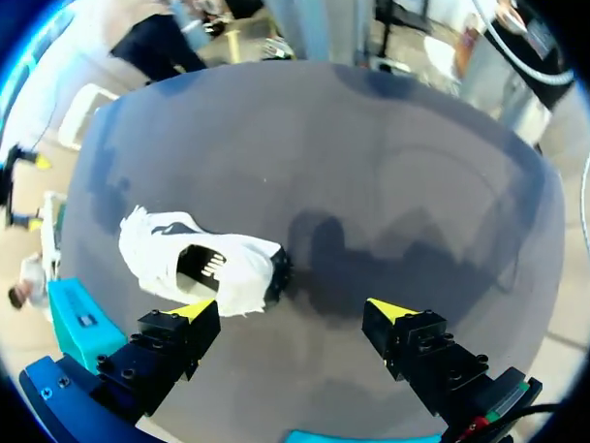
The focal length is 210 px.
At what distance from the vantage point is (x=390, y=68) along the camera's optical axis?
0.69m

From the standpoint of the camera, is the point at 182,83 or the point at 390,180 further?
the point at 182,83

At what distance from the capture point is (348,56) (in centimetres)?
51.9

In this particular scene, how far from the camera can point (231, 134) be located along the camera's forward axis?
0.970 feet

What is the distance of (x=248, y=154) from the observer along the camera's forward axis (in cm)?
28.5

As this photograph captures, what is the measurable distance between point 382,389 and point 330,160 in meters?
0.34

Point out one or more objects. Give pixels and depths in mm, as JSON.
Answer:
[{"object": "sneaker", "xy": [202, 265], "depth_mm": 208}]

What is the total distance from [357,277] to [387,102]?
0.872 feet

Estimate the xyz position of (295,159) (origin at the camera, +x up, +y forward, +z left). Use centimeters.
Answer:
(8.5, 27.1, -0.1)

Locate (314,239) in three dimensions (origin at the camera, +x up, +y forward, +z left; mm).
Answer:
(-23, 255, -24)

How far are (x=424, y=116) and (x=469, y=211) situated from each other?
0.528 ft

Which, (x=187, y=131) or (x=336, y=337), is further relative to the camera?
(x=187, y=131)

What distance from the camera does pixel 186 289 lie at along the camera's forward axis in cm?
18.5

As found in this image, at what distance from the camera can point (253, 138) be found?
0.943 feet

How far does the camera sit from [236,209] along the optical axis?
0.28 metres

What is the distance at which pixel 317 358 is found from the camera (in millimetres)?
233

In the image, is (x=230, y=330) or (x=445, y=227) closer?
(x=445, y=227)

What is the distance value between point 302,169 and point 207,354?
322 mm
